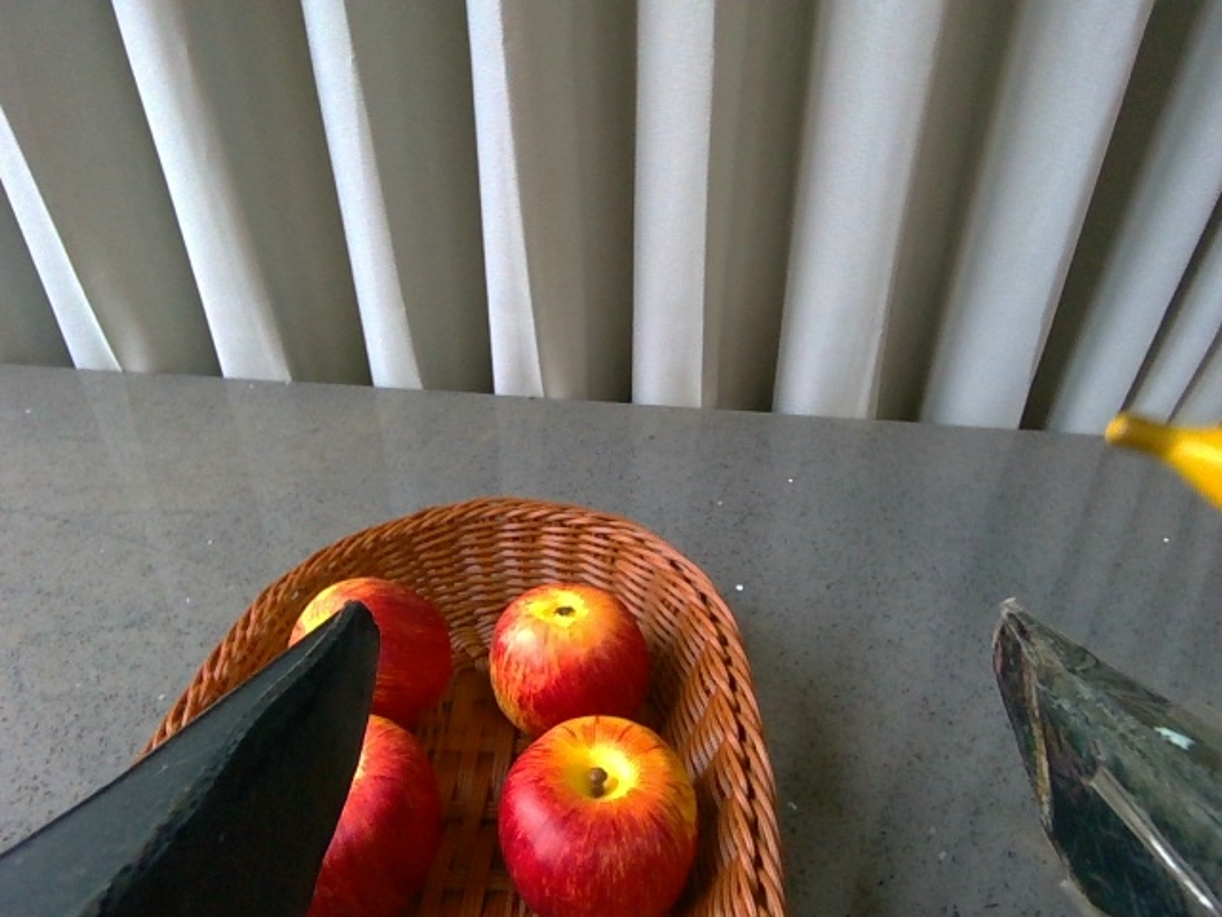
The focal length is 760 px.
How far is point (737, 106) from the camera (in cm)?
54.4
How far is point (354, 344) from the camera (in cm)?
74.4
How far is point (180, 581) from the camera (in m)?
0.484
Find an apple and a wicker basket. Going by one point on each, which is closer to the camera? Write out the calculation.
Apple: at (596, 812), depth: about 25.1 cm
Wicker basket: at (468, 554), depth: about 42.7 cm
Depths: 25.1 < 42.7
Closer to the camera: apple
